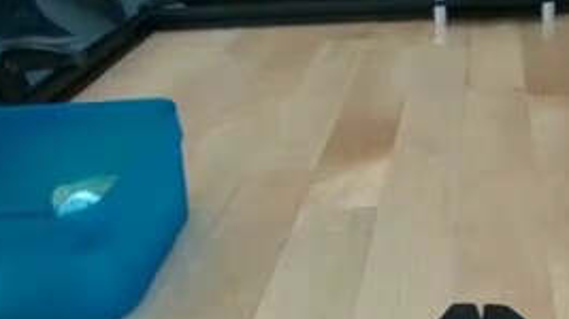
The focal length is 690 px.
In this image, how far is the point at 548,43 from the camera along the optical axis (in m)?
0.622

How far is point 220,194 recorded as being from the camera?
0.446 m

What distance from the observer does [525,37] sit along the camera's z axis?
0.643 metres

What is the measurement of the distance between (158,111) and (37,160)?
3.33 inches

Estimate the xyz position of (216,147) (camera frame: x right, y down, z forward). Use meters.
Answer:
(-0.045, -0.008, 0.510)

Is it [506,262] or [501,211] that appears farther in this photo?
[501,211]

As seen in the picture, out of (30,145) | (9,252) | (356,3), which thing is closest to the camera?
(9,252)

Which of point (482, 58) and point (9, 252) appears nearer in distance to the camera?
point (9, 252)

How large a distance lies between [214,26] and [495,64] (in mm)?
342

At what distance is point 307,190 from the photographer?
1.424 ft

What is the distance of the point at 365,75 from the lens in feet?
1.988

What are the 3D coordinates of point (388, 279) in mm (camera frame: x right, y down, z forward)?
(52, 60, 338)

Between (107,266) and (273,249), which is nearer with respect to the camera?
(107,266)

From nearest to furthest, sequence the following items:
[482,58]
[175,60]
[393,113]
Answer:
1. [393,113]
2. [482,58]
3. [175,60]

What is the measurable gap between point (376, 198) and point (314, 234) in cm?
5.0

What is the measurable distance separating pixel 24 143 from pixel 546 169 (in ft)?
1.028

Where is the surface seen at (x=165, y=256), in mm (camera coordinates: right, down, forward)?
(-62, 53, 386)

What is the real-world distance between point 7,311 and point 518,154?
0.997 feet

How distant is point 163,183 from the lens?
1.271 ft

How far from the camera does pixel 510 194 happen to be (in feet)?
1.283

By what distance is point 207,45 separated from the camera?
741 mm

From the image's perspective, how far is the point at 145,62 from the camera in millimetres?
713

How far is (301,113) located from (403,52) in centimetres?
15.6
